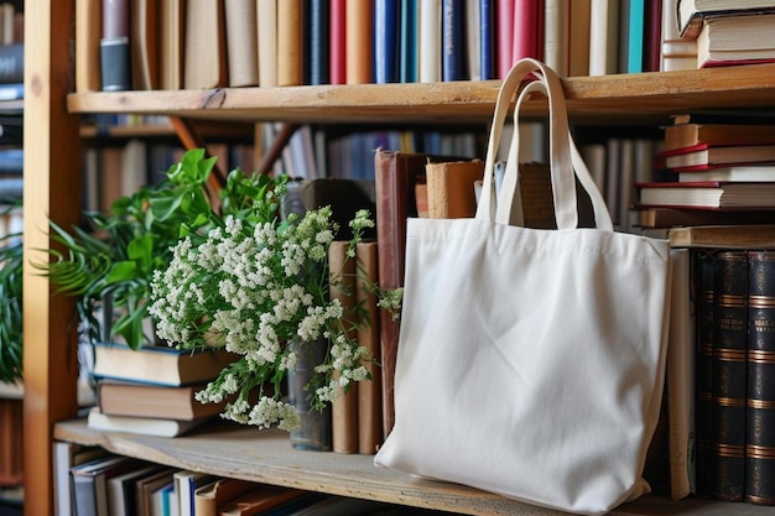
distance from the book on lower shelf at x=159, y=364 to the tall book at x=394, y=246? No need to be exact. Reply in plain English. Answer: 0.3 m
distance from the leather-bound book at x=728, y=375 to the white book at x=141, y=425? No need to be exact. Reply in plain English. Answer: 0.7 m
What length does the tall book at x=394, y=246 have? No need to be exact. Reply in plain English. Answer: I'd put the tall book at x=394, y=246 at 0.3 m.
